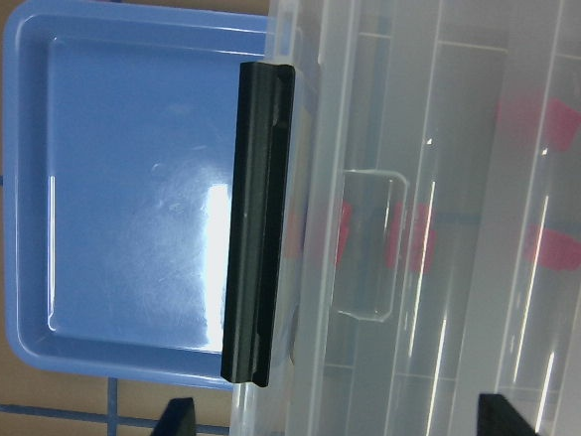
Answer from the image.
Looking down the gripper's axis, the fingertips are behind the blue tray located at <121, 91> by twenty-seven centimetres.
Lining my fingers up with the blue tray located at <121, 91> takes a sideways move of seventeen centimetres left.
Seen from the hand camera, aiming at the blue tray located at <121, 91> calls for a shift up.
